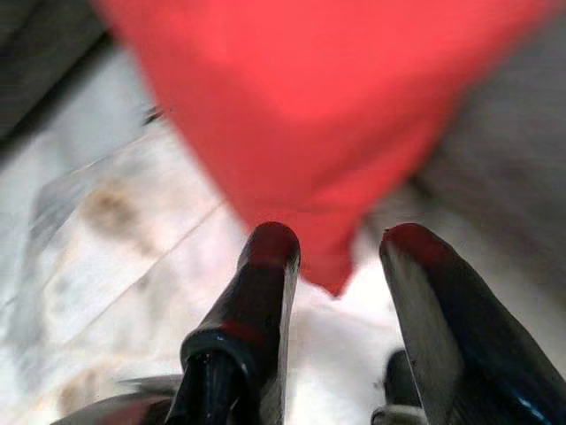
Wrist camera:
[request] Which lies at a shorter distance from the camera: the spot at pixel (22, 256) or the spot at pixel (508, 185)? Return JSON.
[reply] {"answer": "spot at pixel (508, 185)"}
[request] Tell me the distance from the viewpoint to the spot at pixel (516, 104). (in centimetres) Return JSON.
[reply] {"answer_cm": 21.4}
[request] please estimate depth for the spot at pixel (454, 39)
(in centimetres) Return JSON.
[reply] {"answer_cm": 15.6}
[request] Report the depth value at the spot at pixel (415, 359). (in centimetres) Return JSON.
[reply] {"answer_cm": 8.3}
[request] How far off is the spot at pixel (309, 412) from whoever took this picture (centimetres)? Return JSON.
[reply] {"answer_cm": 61.0}
